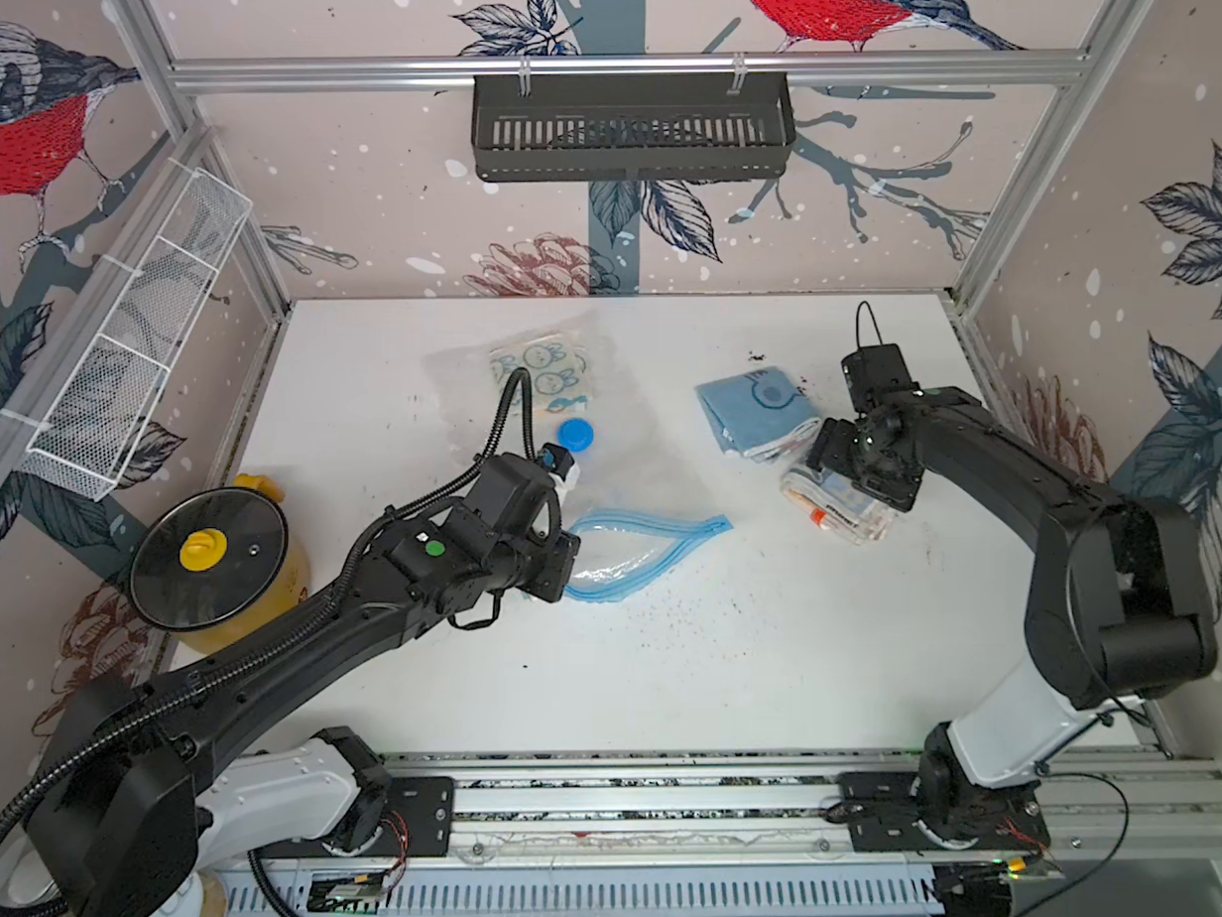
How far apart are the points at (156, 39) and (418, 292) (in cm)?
51.6
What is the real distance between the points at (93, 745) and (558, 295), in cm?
96.6
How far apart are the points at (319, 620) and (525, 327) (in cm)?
74.4
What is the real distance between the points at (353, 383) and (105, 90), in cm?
49.4
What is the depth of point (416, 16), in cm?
91.3
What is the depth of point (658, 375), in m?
1.11
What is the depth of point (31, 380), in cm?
67.3
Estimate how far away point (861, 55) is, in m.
0.96
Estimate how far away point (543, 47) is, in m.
0.95
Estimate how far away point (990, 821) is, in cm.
68.9
